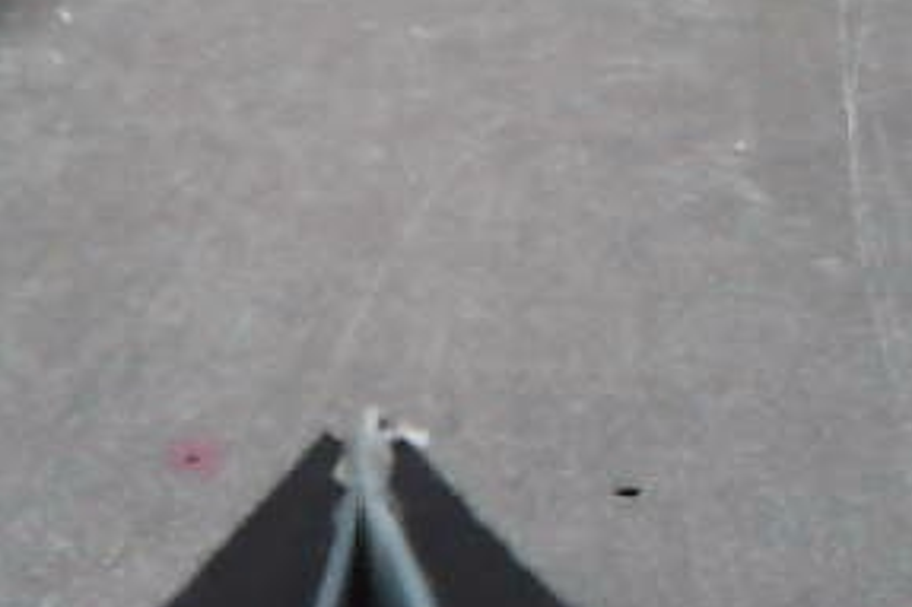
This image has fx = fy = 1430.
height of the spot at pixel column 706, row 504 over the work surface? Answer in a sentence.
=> Its height is 0.0 cm.
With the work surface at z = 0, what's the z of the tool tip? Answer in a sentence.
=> The tips are 11.7 cm up.
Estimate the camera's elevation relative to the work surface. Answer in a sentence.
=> It's 21.0 cm up.
